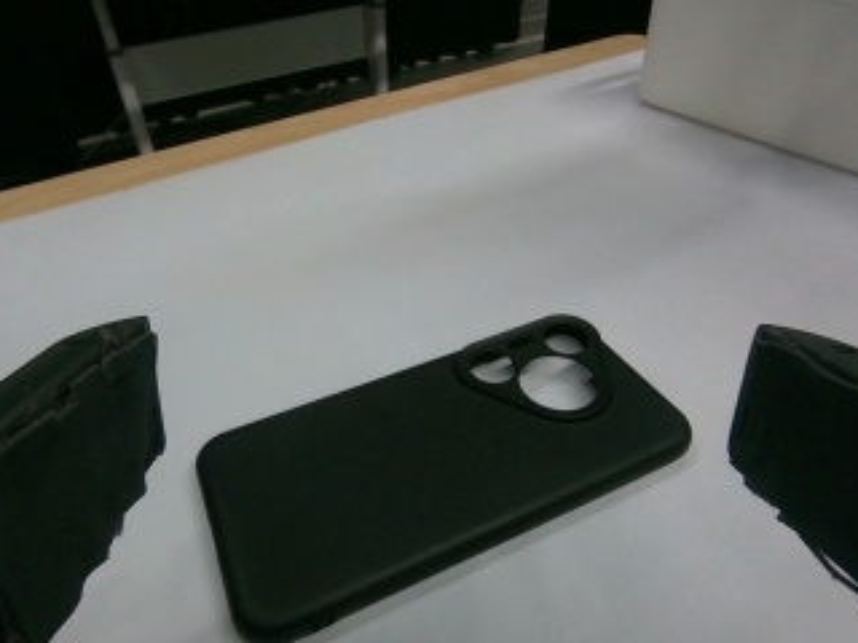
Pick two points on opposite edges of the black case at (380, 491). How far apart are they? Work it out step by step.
Physical span ≈ 16.2 cm
Opposite edges: (217, 551), (658, 392)
Span in the image = √((658 − 217)² + (551 − 392)²) = 469 px
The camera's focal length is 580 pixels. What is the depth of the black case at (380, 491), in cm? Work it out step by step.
Distance from the camera = focal length × physical span / span in the image = 580 × 16.2 / 469 = 20.0 cm
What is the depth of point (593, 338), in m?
0.236
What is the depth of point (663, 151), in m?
0.393
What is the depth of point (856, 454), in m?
0.071
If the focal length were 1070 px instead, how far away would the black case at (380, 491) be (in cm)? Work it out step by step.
Distance from the camera = focal length × physical span / span in the image = 1070 × 16.2 / 469 = 37.0 cm
